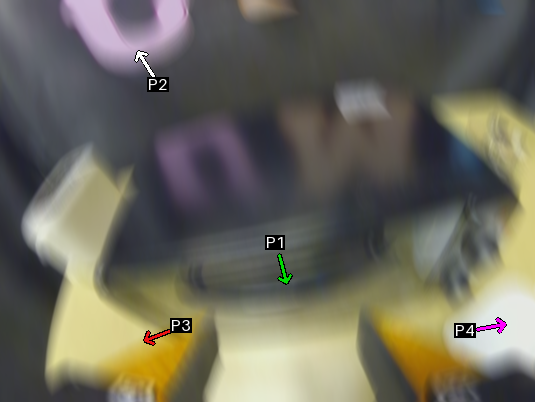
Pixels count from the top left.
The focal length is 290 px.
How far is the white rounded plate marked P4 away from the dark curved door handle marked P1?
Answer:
28.3cm
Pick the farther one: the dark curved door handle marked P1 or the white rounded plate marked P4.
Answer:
the white rounded plate
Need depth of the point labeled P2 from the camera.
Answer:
49.9cm
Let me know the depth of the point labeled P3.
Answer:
32.8cm
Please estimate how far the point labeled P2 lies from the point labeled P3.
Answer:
62.3cm
